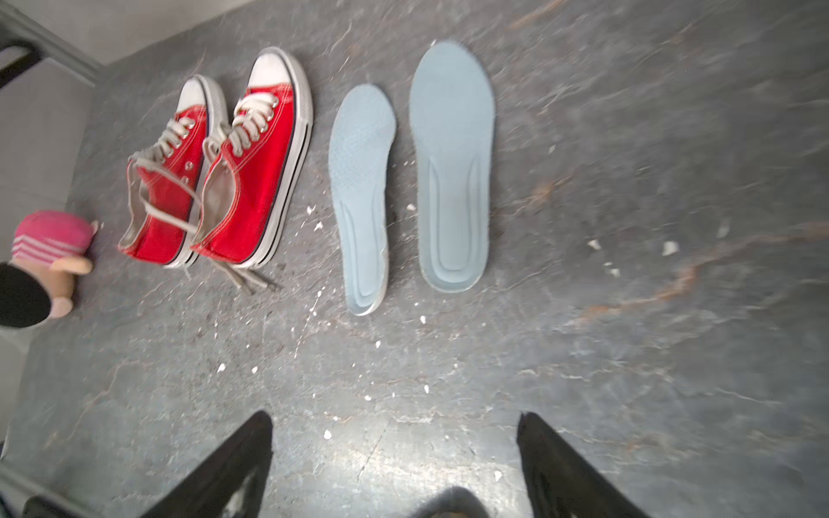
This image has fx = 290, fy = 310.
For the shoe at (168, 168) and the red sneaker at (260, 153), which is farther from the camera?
The shoe is the farther one.
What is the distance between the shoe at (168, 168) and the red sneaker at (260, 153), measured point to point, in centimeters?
Around 16.1cm.
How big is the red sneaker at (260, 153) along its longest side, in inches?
around 9.4in
